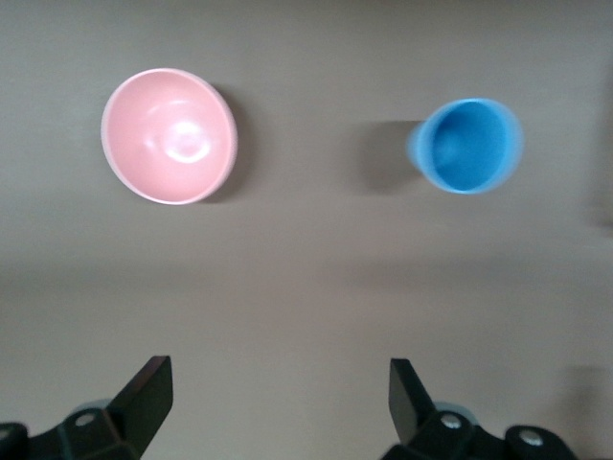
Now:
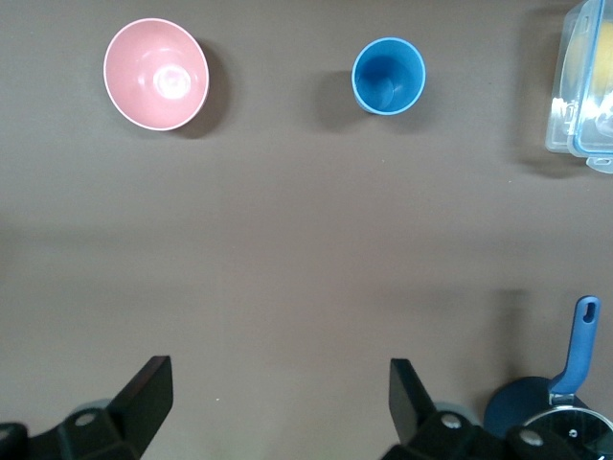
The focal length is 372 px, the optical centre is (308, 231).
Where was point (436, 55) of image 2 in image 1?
[507, 100]
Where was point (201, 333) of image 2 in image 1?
[226, 418]
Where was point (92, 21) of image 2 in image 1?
[85, 66]
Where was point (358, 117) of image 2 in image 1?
[414, 175]
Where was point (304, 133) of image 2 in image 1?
[346, 195]
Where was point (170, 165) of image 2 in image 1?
[186, 234]
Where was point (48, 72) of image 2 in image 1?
[34, 128]
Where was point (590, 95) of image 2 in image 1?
out of view
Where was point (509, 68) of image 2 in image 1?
[596, 114]
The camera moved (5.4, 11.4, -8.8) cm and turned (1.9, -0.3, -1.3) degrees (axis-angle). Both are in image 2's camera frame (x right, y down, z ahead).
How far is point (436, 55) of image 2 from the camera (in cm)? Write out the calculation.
Match in image 1: (507, 100)
Lens distortion: small
With the camera's turn undone = (507, 100) rotated by (-1.9, 0.3, 1.3) degrees = (510, 118)
Disparity in x = 510 − 436 = 74 px
Pixels from centre = 510 − 308 = 202 px
Depth = (focal length × move right − pixels from centre × move ahead) / disparity = (372 × 5.4 − 202 × (-8.8)) / 74 = (2008.8 − (-1777.6)) / 74 = 3786.4 / 74 = 51.2 cm
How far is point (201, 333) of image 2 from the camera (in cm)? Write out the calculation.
Match in image 1: (226, 418)
Lens distortion: small
With the camera's turn undone = (226, 418) rotated by (-1.9, 0.3, 1.3) degrees = (222, 432)
Disparity in y = 432 − 333 = 99 px
Pixels from centre = 432 − 231 = 201 px
Depth = (focal length × move down − pixels from centre × move ahead) / disparity = (372 × 11.4 − 201 × (-8.8)) / 99 = (4240.8 − (-1768.8)) / 99 = 6009.6 / 99 = 60.7 cm
